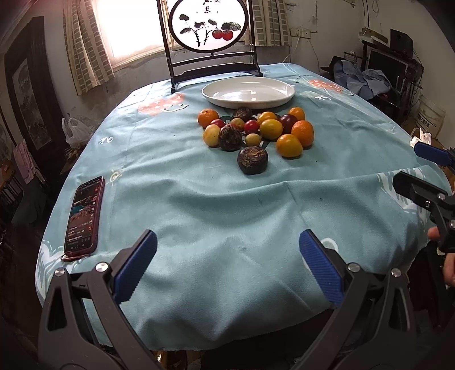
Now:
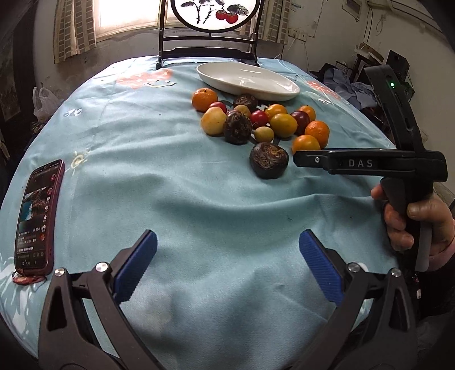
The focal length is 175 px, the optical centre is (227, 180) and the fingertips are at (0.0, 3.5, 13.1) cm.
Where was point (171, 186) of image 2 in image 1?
[179, 186]
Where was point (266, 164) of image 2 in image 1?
[247, 163]
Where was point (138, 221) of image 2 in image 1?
[157, 210]
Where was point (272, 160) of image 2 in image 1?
[252, 159]
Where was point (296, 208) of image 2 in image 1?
[266, 193]
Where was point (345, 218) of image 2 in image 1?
[314, 200]
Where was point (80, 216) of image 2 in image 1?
[118, 211]
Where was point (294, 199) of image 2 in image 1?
[265, 186]
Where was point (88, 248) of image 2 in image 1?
[123, 231]
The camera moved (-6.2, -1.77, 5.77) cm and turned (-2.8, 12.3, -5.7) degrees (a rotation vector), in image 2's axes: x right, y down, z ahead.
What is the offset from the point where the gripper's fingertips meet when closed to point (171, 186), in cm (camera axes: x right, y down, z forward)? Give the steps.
Same point in image 1: (179, 186)
Lens distortion: small
Without the rotation = (179, 186) rotated by (2.8, -12.3, 5.7) degrees = (135, 170)
Parallax in x = 135 - 171 = -36 px
Pixels from centre = 135 - 227 = -92 px
Depth = (focal length * move right - pixels from centre * move ahead) / parallax = (175 * (-6.2) - (-92) * 5.77) / (-36) = (-1085 - (-530.84)) / (-36) = -554.16 / (-36) = 15.4 cm
Right of the camera ≈ -5.1 cm
Down from the camera ≈ 0.6 cm
Offset = (right, down, depth) - fingertips = (-5.1, 0.6, 15.4) - (0.0, 3.5, 13.1) = (-5.1, -2.9, 2.3) cm
Between the fingers? no
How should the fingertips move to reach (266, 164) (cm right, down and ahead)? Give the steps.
Same point in image 1: (247, 163)
Lens distortion: small
Without the rotation = (247, 163) rotated by (2.8, -12.3, 5.7) degrees = (211, 155)
Parallax in x = 211 - 266 = -55 px
Pixels from centre = 211 - 227 = -16 px
Depth = (focal length * move right - pixels from centre * move ahead) / parallax = (175 * (-6.2) - (-16) * 5.77) / (-55) = (-1085 - (-92.32)) / (-55) = -992.68 / (-55) = 18.0 cm
Right of the camera = (x - centre x) * depth / focal length = (266 - 227) * 18.0 / 175 = 4.0 cm
Down from the camera = (y - centre y) * depth / focal length = (164 - 180) * 18.0 / 175 = -1.6 cm
Offset = (right, down, depth) - fingertips = (4.0, -1.6, 18.0) - (0.0, 3.5, 13.1) = (4.0, -5.1, 4.9) cm
Between the fingers? no
